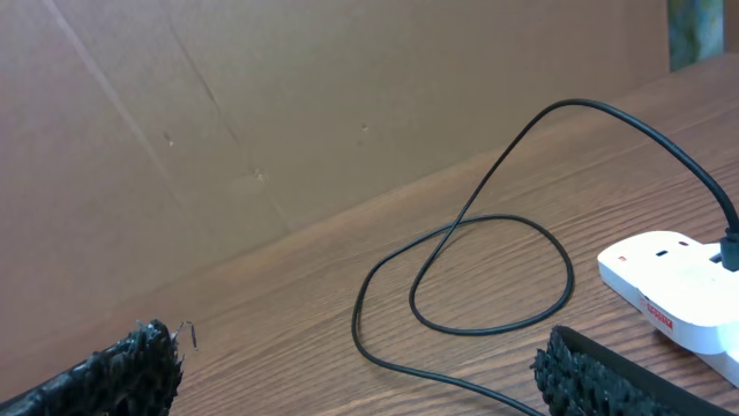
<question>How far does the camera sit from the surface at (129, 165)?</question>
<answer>0.612 m or so.</answer>
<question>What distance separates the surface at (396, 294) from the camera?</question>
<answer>I'd say 0.402 m.</answer>
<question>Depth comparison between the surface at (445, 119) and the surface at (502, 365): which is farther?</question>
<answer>The surface at (445, 119) sits farther back.</answer>
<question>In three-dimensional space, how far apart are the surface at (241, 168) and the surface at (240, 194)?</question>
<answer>I get 0.048 m.</answer>
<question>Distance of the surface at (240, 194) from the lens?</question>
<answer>0.639 m, roughly.</answer>
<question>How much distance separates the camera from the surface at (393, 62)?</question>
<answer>The camera is 0.564 m from the surface at (393, 62).</answer>
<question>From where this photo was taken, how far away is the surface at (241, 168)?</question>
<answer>Maybe 0.621 m.</answer>
